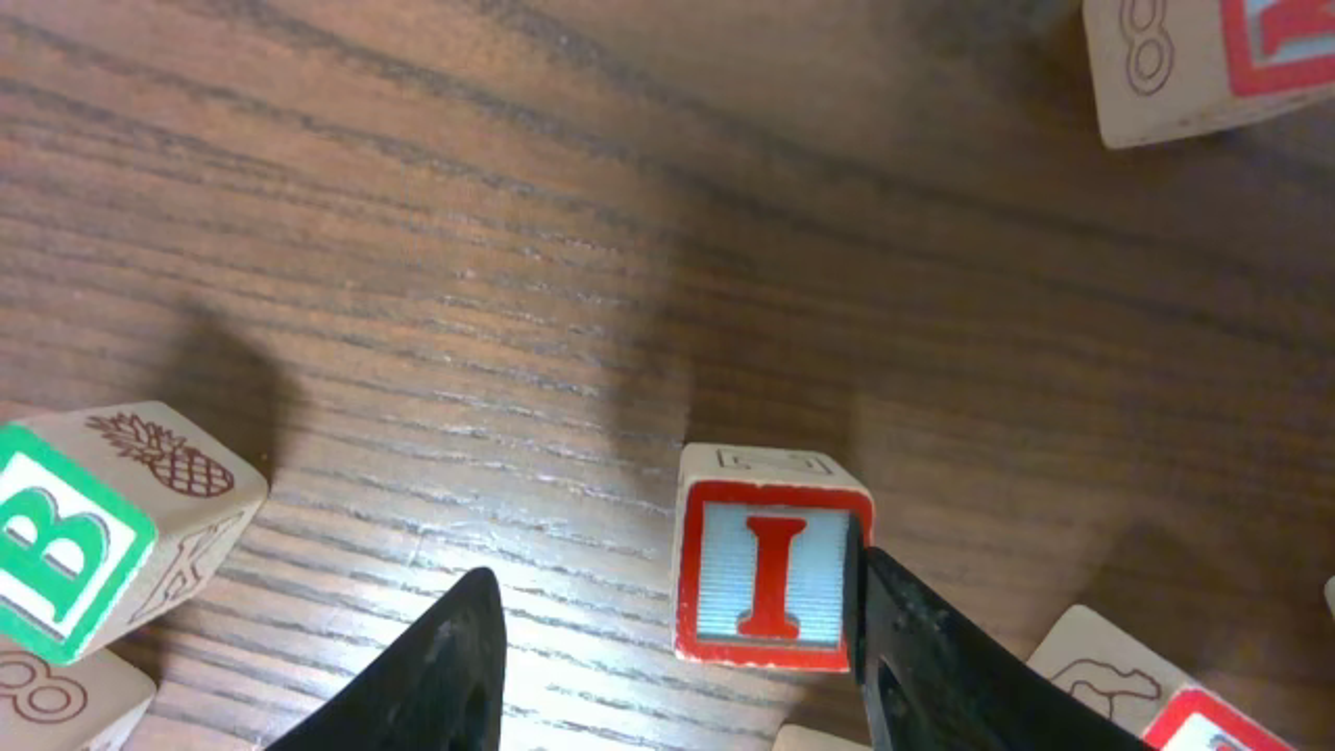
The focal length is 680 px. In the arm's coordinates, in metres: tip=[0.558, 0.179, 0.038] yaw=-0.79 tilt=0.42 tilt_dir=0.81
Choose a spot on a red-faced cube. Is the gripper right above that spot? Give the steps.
Red-faced cube: pixel (772, 501)
Going straight down, the gripper lands at: (661, 598)
Error right in the image ≈ 0.017 m
Error up in the image ≈ 0.016 m
Image right, in the arm's axes = (cos(yaw), sin(yaw)) = (cos(-0.79), sin(-0.79)) = (0.704, -0.710)
Image up, in the arm's axes = (-sin(yaw), cos(yaw)) = (0.710, 0.704)
Move = error right × image right + error up × image up = 0.017 × (0.704, -0.710) + 0.016 × (0.710, 0.704) = (0.023, -0.001) m
New position = tip + move = (0.558, 0.179) + (0.023, -0.001) = (0.581, 0.178) m
Distance to move = √(0.023² + (-0.001)²) = 0.023 m
Lined up (within 0.02 m)? 0.023 ≥ 0.02, so no
